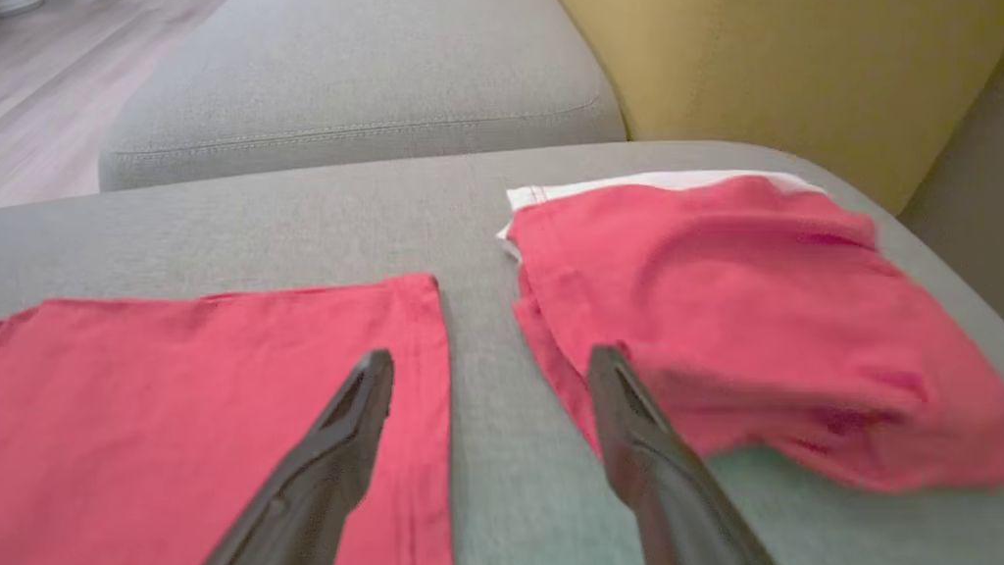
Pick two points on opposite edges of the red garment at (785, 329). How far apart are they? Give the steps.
True size ≈ 16.8 cm
Edge pixels: (521, 294), (981, 355)
Size in the image = √((981 − 521)² + (355 − 294)²) = 464 px
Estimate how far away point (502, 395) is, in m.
0.187
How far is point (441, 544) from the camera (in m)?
0.149
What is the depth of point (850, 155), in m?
0.450
